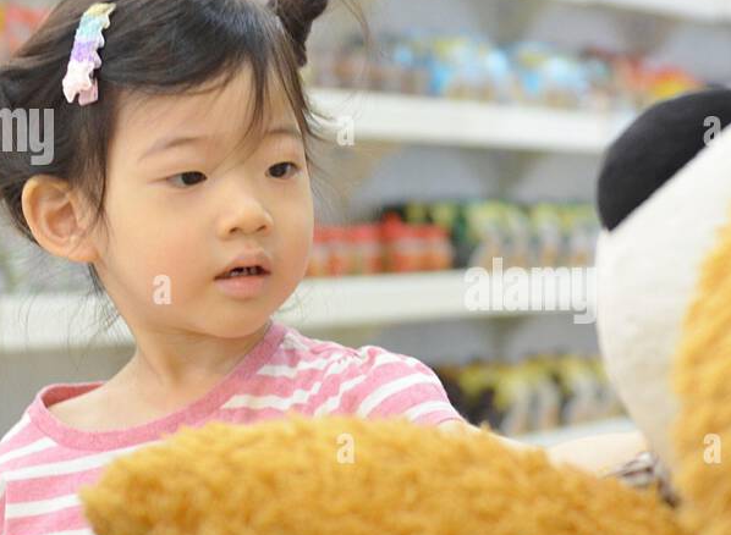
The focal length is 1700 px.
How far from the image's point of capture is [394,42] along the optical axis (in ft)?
14.2

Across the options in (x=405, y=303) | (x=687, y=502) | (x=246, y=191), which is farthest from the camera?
(x=405, y=303)

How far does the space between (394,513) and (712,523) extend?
5.7 inches

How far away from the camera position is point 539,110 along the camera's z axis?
469cm

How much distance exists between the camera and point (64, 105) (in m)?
1.51

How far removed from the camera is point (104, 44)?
1.47 metres

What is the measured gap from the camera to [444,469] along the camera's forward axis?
781mm

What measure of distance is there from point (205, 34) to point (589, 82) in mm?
3729

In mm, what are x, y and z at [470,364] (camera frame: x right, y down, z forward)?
(303, 282, 4927)

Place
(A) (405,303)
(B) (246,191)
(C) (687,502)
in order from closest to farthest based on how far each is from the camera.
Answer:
1. (C) (687,502)
2. (B) (246,191)
3. (A) (405,303)

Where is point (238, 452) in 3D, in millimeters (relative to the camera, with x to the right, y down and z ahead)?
(-59, 87, 802)

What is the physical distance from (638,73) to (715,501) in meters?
4.73

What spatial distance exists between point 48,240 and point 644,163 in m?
0.86

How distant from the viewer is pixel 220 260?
1395 mm

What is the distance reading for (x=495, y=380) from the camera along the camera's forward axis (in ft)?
15.6

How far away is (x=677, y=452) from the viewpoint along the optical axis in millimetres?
722

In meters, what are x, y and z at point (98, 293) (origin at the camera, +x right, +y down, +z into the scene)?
(-0.26, 0.03, 1.71)

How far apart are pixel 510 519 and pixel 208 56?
2.41ft

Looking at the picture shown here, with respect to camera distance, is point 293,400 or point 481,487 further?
point 293,400

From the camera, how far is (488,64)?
14.8 feet

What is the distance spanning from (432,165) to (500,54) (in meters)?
0.46

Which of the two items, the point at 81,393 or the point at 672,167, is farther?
the point at 81,393

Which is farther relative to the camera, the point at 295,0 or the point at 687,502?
the point at 295,0
